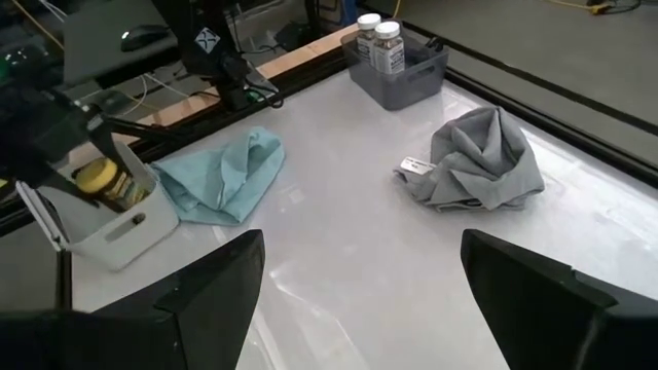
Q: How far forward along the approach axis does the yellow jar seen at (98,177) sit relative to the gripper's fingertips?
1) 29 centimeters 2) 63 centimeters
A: 1
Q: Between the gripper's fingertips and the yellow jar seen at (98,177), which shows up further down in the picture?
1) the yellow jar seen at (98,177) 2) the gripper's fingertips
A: 2
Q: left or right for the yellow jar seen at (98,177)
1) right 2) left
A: 2
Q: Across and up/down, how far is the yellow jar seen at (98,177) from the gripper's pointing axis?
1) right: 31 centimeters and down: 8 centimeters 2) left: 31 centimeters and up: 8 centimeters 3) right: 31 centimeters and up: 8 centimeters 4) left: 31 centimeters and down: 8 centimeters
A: 4
